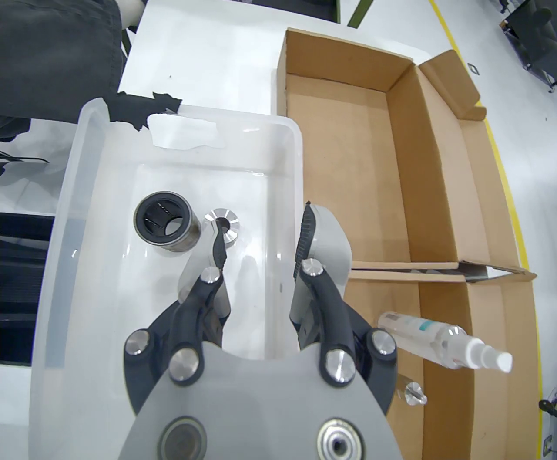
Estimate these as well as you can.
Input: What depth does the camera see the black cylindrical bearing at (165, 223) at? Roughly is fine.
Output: About 0.23 m.
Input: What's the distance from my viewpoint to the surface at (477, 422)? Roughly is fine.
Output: About 0.20 m.
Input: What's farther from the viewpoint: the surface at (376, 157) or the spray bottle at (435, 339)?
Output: The surface at (376, 157).
